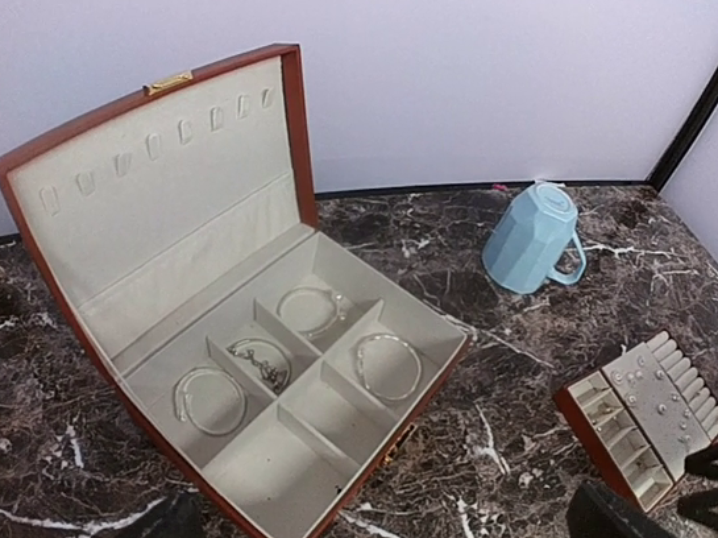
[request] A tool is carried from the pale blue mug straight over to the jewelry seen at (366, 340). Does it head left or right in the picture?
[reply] left
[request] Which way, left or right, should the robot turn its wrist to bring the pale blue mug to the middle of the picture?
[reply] right
